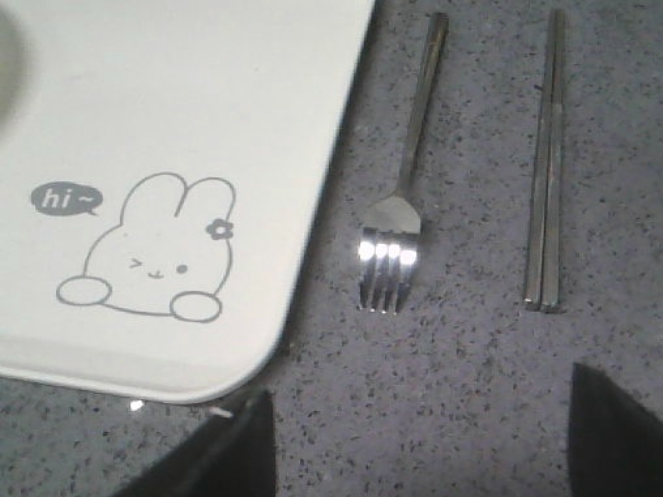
I need to move sideways to line up with the silver utensil handle at pixel <439, 24>, and the move is 0.009 m to the right.
Aiming the end effector at the silver utensil handle at pixel <439, 24> requires, in the camera image, a move up.
The lateral correction needed for the white plate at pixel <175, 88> is to the left.
Along where the gripper points, the separation between its tips and the white plate is 0.236 m.
Only counting the approach direction, the silver utensil handle at pixel <439, 24> is forward of the fingertip plane by 0.277 m.
